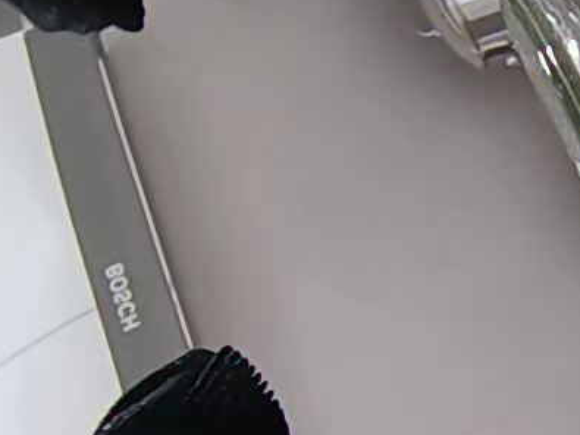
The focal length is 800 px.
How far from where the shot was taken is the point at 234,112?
0.631m

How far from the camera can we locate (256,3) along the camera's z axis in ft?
2.216

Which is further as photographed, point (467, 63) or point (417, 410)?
point (467, 63)

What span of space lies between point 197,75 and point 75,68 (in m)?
0.088

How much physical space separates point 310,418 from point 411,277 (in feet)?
0.364

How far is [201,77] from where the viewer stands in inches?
25.77

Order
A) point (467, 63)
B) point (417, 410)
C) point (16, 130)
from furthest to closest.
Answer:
point (16, 130)
point (467, 63)
point (417, 410)

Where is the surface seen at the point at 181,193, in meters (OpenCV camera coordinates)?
(-0.070, -0.013, 0.611)

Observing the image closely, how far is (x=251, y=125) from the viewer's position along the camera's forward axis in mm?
621

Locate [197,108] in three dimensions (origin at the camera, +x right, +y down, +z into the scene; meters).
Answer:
(-0.060, -0.075, 0.642)

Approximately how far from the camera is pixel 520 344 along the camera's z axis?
47.5 cm

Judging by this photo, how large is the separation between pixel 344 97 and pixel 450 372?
225 mm

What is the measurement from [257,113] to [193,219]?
0.091 m

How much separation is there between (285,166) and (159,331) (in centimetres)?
14.2

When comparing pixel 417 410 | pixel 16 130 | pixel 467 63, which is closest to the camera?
pixel 417 410

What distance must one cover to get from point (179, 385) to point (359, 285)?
0.446m

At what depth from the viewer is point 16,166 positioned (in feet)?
2.137

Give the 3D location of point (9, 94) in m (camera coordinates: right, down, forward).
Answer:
(-0.193, -0.082, 0.682)

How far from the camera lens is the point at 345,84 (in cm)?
61.4

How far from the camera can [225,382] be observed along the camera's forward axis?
8.9 cm

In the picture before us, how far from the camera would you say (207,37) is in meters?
0.672
